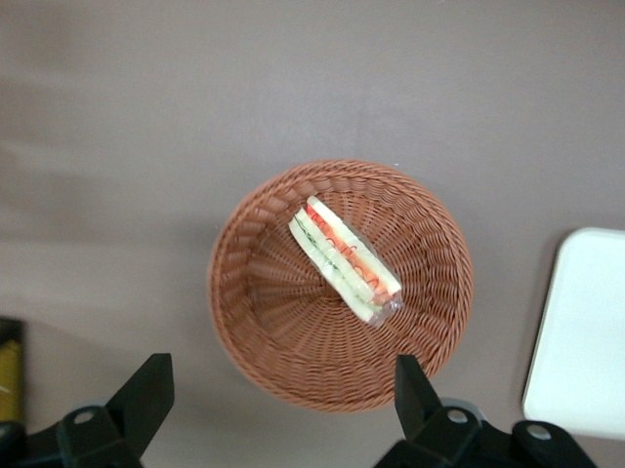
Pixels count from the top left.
Is the sandwich narrow enough to fit between fingers with a 2.2 cm opening? Answer: No
To put the tray located at 586,332 where the basket located at 255,323 is, should it go right or left in the photo? Answer: left
Along the camera's axes, how far is it from the basket located at 255,323 to the sandwich located at 344,259 in each of left/right, up/down and forward/back? Use centimeters. Use signs: + is right and down and forward. Answer: [10.2, -8.4, -10.1]
In the frame, which way do you look from the sandwich to find the tray located at 586,332: down or up? Answer: down
